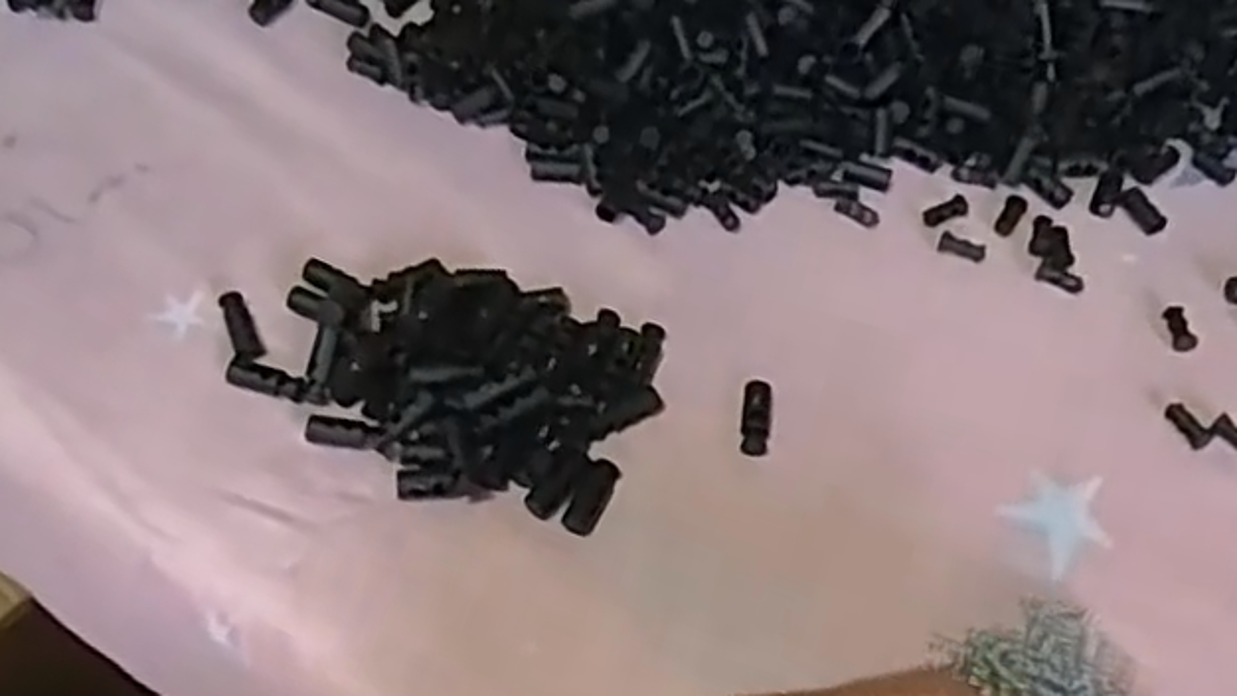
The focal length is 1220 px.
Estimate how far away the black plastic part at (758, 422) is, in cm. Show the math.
Edge pixels: (759, 380), (753, 456)
Actual size: about 2.5 cm
Size in the image = sqrt((759 - 753)^2 + (456 - 380)^2) = 76 px
Depth = focal length * actual size / size in the image = 1220 * 2.5 / 76 = 40.1 cm
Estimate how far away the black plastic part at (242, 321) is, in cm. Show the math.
Edge pixels: (227, 292), (253, 359)
Actual size: about 2.4 cm
Size in the image = sqrt((253 - 227)^2 + (359 - 292)^2) = 72 px
Depth = focal length * actual size / size in the image = 1220 * 2.4 / 72 = 40.7 cm
